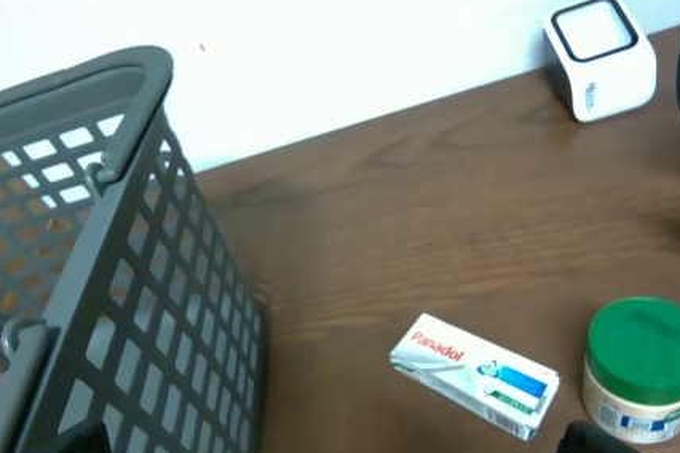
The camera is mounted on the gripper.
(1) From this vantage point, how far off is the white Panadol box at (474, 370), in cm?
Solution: Looks like 39.2 cm.
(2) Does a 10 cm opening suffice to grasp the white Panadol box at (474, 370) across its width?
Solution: Yes
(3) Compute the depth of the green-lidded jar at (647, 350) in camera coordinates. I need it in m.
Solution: It's about 0.308 m away.
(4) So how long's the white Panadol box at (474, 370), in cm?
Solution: It comes to about 12.0 cm.
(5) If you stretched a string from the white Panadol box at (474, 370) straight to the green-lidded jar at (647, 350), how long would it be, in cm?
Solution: 12.0 cm or so.
